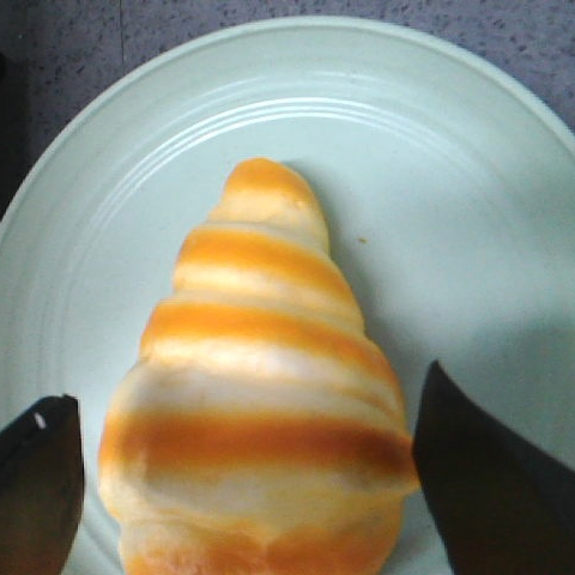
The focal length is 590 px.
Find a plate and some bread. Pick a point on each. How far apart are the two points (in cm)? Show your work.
Plate: pixel (472, 212), depth ≈ 17.3 cm
Bread: pixel (254, 454), depth ≈ 12.5 cm
Gap in the image plane ≈ 8.6 cm
Depth gap = 17.3 - 12.5 = 4.8 cm
Total distance = sqrt(gap in the image plane^2 + depth gap^2) = sqrt(8.6^2 + 4.8^2) = 9.8 cm
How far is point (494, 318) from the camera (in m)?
0.167
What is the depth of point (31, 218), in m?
0.210
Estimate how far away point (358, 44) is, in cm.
18.3
